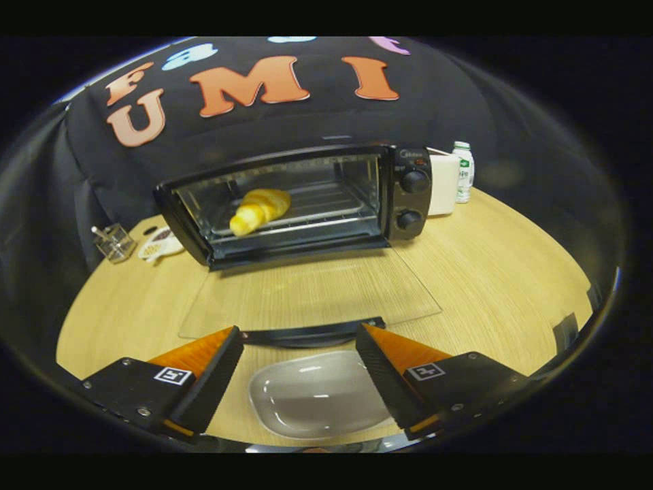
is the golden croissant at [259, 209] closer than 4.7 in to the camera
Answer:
No
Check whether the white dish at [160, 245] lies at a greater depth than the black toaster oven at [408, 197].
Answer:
Yes
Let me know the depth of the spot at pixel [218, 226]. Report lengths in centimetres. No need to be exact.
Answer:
The estimated depth of the spot at pixel [218, 226] from the camera is 35 cm.
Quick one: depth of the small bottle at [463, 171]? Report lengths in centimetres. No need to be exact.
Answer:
In camera coordinates, the small bottle at [463, 171] has a depth of 44 cm.
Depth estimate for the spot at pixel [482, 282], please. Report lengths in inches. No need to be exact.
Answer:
Looking through the camera, the spot at pixel [482, 282] is about 11 in away.
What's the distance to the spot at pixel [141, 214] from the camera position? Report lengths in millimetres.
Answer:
The camera is separated from the spot at pixel [141, 214] by 828 mm.
